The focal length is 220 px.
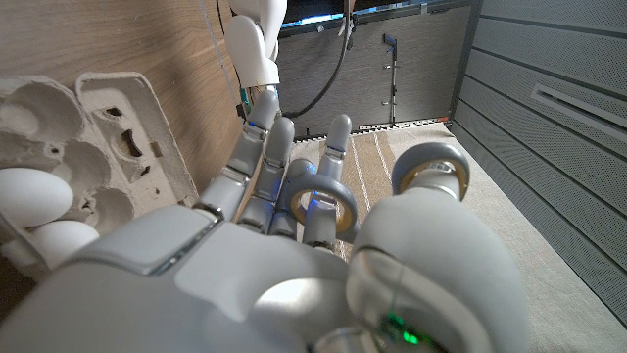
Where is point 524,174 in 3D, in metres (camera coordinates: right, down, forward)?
(1.363, -0.060, 1.431)

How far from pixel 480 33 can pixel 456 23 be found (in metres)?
0.204

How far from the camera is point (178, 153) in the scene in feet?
1.155

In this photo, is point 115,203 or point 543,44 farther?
point 543,44

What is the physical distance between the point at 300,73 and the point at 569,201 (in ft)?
6.525

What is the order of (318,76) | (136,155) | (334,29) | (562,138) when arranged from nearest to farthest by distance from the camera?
1. (136,155)
2. (562,138)
3. (334,29)
4. (318,76)

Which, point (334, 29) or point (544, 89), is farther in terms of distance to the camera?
point (334, 29)

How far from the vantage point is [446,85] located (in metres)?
2.025

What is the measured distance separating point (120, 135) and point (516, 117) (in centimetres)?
200.9

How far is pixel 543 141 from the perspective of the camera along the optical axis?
129.4 cm

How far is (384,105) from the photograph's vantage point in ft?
6.973

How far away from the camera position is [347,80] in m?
2.003

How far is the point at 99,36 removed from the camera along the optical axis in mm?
273

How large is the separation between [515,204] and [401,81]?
1.274 meters

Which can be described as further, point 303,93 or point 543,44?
point 303,93

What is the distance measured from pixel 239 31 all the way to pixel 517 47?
1874mm

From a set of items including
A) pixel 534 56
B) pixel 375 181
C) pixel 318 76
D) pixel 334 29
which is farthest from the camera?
pixel 318 76

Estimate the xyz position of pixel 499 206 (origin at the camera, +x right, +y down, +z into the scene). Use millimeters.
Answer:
(565, 65, 677)

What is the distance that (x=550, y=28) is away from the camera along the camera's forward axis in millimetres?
1208

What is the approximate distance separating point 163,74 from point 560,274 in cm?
93.8

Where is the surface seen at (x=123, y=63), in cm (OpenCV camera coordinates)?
(-27.2, -15.6, 30.5)

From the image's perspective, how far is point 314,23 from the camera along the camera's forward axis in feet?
5.810

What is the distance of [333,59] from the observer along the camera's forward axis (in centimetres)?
190.8
